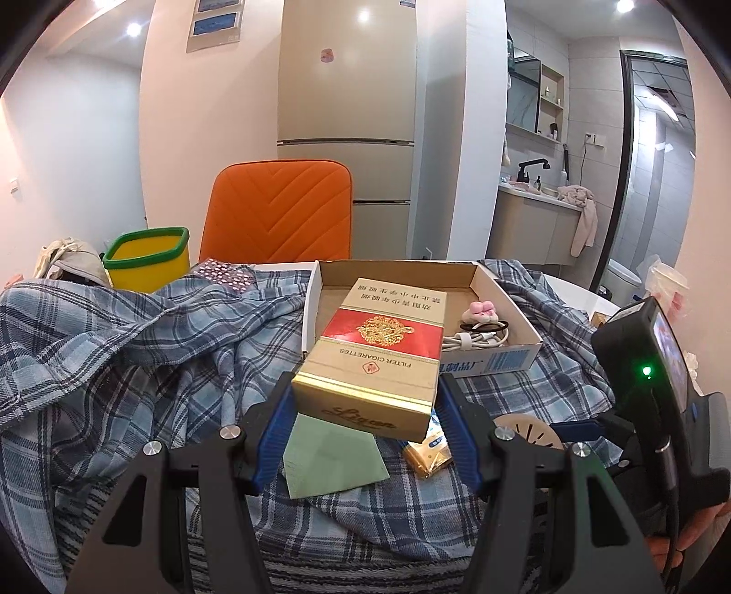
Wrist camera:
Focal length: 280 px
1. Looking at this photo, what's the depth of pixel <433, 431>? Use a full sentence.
The scene depth at pixel <433, 431> is 190 mm.
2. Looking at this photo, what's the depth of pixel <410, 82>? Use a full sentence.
The scene depth at pixel <410, 82> is 804 mm.
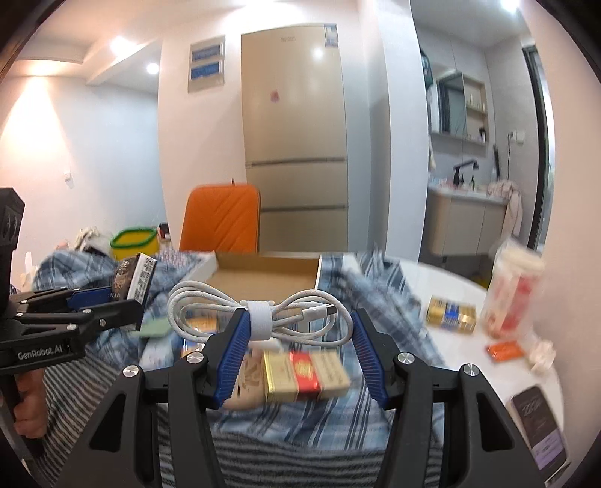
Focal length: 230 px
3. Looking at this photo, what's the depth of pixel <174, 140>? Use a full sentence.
The scene depth at pixel <174, 140> is 1493 mm.
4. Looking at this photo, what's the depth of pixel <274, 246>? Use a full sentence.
The scene depth at pixel <274, 246> is 1257 mm.
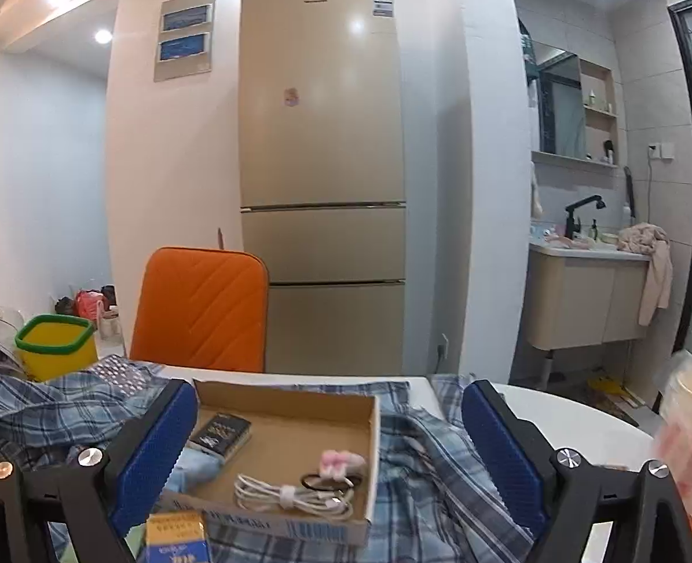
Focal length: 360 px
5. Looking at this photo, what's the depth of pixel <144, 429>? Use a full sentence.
The scene depth at pixel <144, 429> is 76 mm.
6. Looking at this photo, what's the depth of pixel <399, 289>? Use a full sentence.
The scene depth at pixel <399, 289> is 1135 mm.
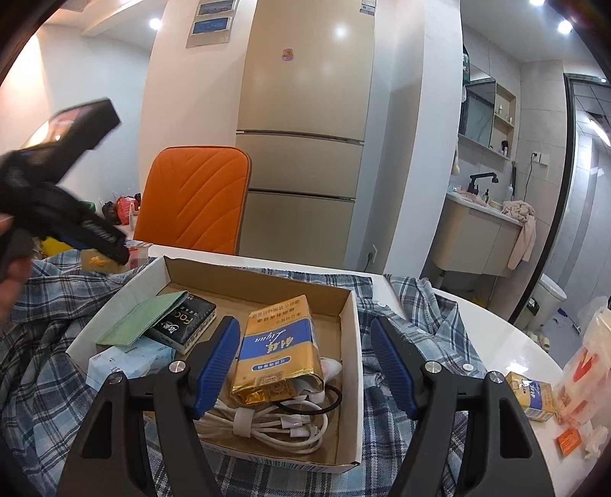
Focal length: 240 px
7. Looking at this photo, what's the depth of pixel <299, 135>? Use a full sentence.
The scene depth at pixel <299, 135> is 826 mm.
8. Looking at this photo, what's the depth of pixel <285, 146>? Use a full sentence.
The scene depth at pixel <285, 146> is 844 mm.
